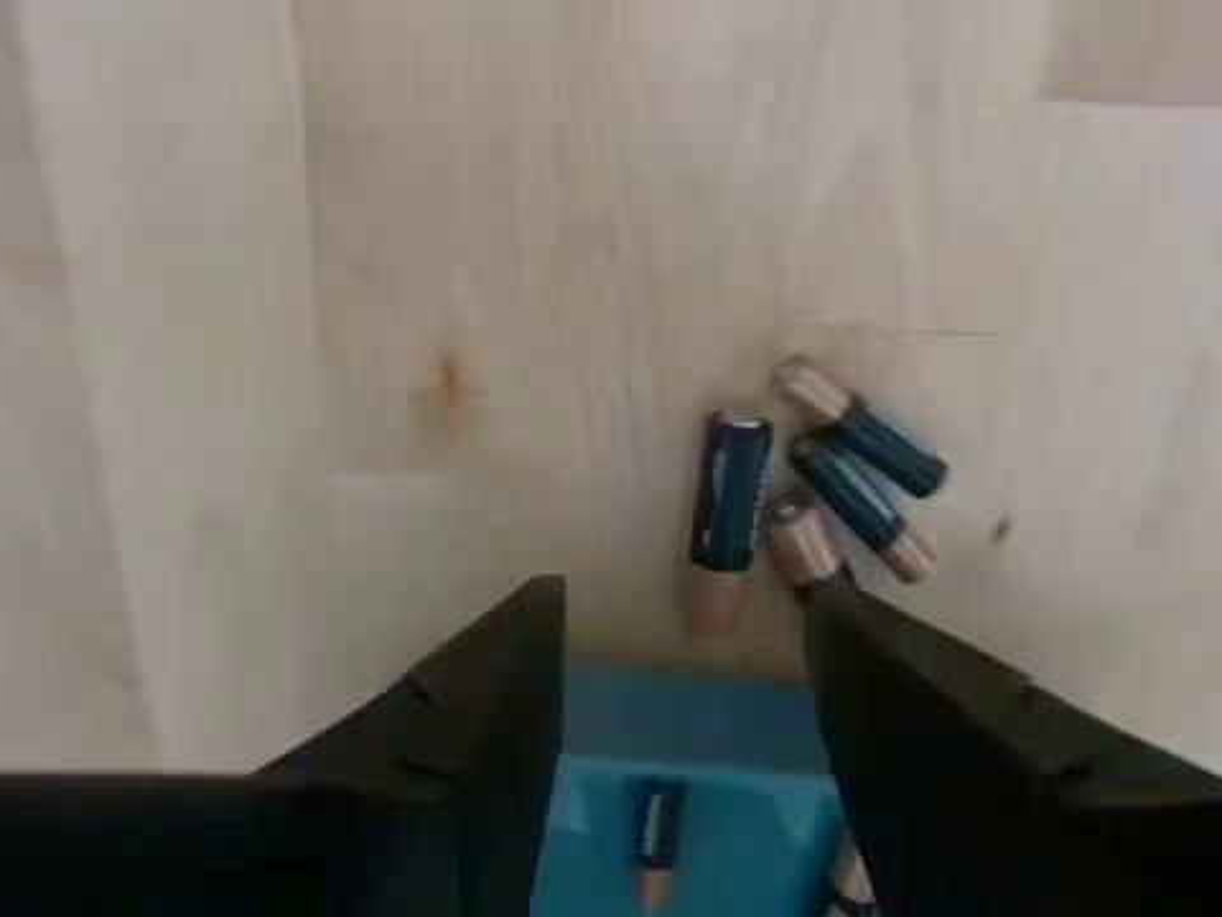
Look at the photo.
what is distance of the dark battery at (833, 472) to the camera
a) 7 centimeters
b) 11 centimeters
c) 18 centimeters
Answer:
c)
